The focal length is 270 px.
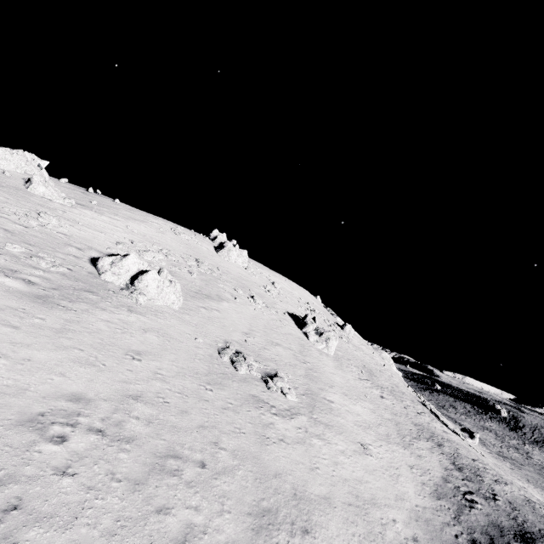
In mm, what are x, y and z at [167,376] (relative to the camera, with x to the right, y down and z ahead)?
(-5736, 5736, 14984)

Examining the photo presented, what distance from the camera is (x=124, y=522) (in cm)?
780

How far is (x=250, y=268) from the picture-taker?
51375mm

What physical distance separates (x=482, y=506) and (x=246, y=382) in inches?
740

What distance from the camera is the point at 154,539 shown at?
7.82 metres

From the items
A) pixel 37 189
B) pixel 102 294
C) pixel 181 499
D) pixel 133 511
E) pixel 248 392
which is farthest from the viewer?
pixel 37 189

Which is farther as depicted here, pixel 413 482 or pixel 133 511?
pixel 413 482

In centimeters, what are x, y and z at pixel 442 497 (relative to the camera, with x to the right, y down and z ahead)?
(1161, 1538, 1853)

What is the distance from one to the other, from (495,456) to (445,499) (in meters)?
44.2

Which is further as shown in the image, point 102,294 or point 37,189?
point 37,189

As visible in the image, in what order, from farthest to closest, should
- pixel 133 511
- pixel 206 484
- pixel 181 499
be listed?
pixel 206 484
pixel 181 499
pixel 133 511

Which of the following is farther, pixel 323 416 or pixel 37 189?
pixel 37 189

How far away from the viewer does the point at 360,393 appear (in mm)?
30422

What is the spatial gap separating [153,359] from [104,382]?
138 inches

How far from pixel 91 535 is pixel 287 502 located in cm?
759

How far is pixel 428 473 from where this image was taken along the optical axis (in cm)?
2102

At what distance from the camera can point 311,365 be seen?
29422mm

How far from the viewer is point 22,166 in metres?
35.9

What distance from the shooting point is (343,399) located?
26.1 m

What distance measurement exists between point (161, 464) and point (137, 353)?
22.4ft

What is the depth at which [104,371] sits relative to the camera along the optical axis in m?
12.9

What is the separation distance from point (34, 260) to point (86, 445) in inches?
584

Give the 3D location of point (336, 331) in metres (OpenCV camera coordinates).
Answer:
(13.12, 12.08, 55.62)
